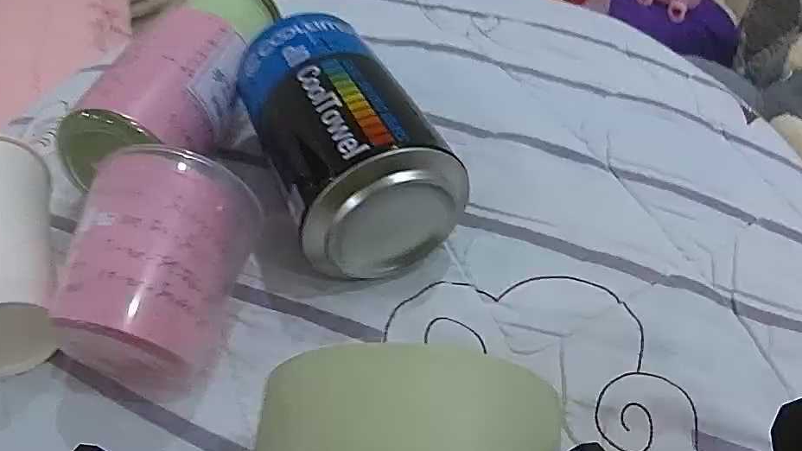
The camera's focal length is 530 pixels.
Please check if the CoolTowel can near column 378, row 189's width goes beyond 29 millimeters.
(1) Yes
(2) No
1
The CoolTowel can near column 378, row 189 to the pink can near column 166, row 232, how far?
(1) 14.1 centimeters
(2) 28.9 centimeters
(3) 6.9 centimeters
3
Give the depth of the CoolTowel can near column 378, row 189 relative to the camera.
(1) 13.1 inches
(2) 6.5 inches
2
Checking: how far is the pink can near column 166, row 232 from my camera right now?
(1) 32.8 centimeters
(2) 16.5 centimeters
2
